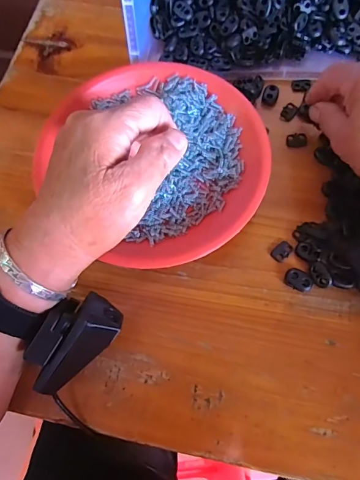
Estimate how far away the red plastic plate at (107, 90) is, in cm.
32.5
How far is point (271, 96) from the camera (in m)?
0.36
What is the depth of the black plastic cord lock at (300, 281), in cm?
29.7
